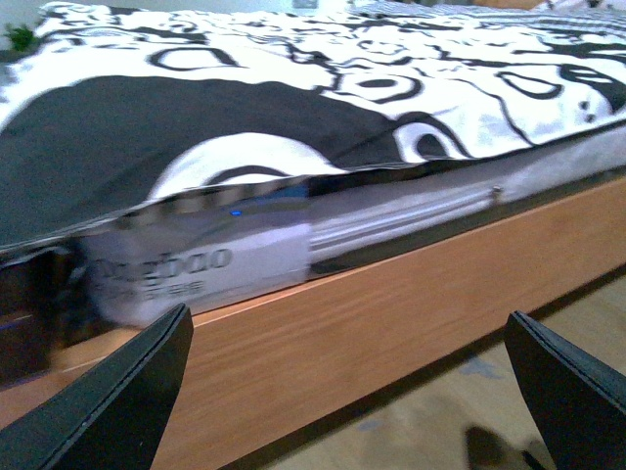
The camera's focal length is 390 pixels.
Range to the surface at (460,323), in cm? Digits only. 44.2
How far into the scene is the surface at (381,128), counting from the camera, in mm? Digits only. 289
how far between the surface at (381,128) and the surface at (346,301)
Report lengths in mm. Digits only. 139
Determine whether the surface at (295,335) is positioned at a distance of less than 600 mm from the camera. Yes
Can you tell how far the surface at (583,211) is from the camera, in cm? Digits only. 47.1
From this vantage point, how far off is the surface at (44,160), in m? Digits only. 0.204
